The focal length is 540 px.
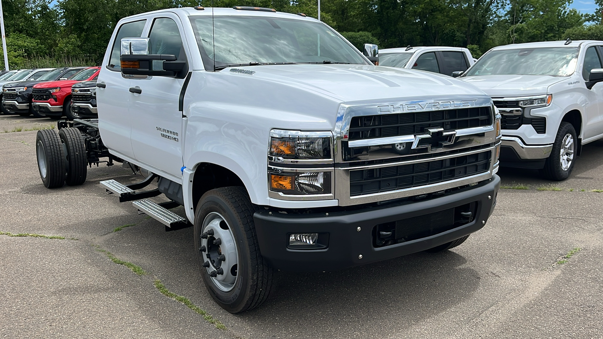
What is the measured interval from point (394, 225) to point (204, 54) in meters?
1.94

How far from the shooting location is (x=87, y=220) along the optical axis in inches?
228

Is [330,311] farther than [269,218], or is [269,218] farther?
[330,311]

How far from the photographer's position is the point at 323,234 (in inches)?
121

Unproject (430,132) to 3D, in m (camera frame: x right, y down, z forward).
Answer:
(0.78, -0.22, 3.28)

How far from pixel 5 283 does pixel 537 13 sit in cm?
6585

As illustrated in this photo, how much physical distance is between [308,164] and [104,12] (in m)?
45.2

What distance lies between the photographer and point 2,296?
3856 millimetres

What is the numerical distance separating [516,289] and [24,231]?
4.59 metres

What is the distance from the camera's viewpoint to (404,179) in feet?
10.8

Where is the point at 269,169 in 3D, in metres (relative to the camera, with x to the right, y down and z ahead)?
(-0.18, 0.00, 3.03)

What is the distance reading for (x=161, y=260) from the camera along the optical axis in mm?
4570

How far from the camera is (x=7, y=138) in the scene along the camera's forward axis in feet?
44.3

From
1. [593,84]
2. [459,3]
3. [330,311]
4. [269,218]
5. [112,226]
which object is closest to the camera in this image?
[269,218]

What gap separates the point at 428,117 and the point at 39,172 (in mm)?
6724

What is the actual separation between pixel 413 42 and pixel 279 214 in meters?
60.2

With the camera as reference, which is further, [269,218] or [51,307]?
[51,307]

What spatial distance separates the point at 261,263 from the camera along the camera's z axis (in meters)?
3.27

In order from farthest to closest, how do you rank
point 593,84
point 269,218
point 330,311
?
point 593,84, point 330,311, point 269,218

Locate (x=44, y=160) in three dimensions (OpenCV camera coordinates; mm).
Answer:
(-3500, -119, 7339)

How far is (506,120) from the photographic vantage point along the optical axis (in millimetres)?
6975

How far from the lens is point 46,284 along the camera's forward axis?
4067 mm

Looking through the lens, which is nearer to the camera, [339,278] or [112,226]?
[339,278]
